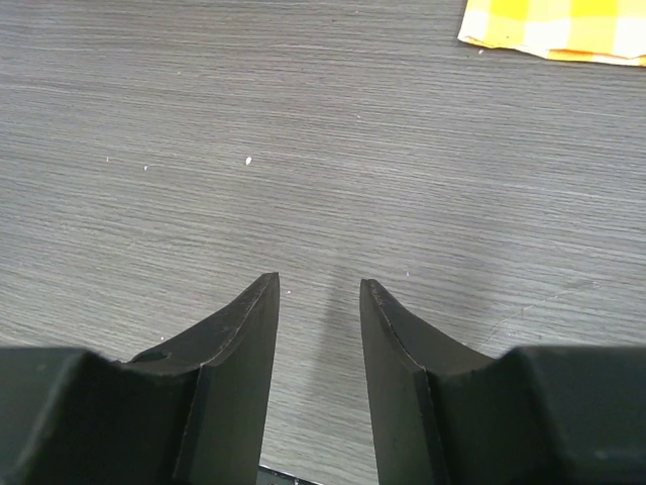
Prompt: Work out how far the spot at (289, 254) is from the camera's viewpoint.
Response: It's about 0.259 m away.

Prompt: From the camera, how far is the spot at (548, 68)?
Response: Approximately 0.251 m.

Prompt: Distance of the grey wood-grain table located at (304, 131) from the lens? If something is missing from the image, reply NOT_FOUND.
Response: Around 0.273 m.

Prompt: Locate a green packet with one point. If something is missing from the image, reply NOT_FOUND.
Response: NOT_FOUND

